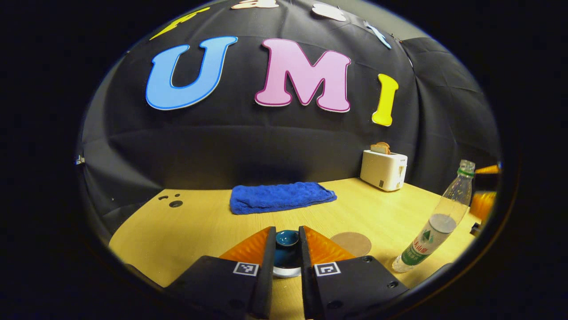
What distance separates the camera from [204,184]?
0.483 metres

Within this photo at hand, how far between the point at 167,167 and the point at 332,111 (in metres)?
0.655

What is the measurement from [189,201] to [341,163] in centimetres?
62.3

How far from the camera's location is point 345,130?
0.525m

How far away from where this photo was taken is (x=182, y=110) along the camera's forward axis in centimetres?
32.7

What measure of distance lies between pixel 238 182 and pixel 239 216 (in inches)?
7.40

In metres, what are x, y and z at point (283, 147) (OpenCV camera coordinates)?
(-0.014, -0.060, 0.490)

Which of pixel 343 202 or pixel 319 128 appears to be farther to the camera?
pixel 319 128

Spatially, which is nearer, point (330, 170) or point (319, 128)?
point (319, 128)

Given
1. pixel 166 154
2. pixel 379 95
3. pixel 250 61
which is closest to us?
pixel 250 61

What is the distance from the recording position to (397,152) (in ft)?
2.067

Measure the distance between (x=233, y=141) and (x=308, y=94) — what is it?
0.302 metres

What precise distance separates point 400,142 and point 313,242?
32.16 inches

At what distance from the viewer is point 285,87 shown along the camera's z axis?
0.401m

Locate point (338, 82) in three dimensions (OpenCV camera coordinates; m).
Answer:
(0.190, -0.340, 0.432)

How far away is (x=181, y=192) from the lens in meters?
0.449

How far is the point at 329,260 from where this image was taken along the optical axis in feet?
0.241

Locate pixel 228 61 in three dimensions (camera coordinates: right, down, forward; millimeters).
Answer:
(-182, -359, 308)

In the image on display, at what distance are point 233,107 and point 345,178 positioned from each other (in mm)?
588

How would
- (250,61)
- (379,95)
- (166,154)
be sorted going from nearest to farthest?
(250,61)
(166,154)
(379,95)

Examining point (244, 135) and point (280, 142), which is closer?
point (244, 135)

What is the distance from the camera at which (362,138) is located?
561mm

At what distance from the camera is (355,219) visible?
333mm
